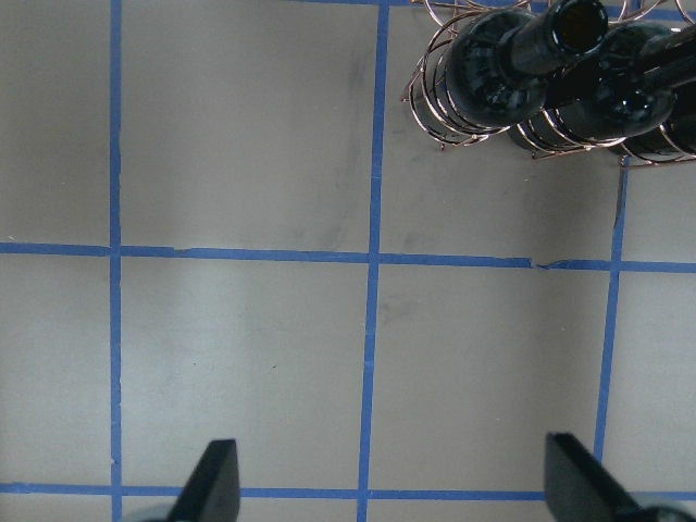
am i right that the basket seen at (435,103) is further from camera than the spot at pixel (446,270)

No.

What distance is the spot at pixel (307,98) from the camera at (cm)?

46.4 cm.

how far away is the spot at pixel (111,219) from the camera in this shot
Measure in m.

0.469 m.

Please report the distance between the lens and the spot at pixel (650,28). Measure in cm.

30.7 cm.

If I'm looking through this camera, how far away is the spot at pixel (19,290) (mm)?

473 mm.

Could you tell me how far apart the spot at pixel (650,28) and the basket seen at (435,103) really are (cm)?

14.5 cm.

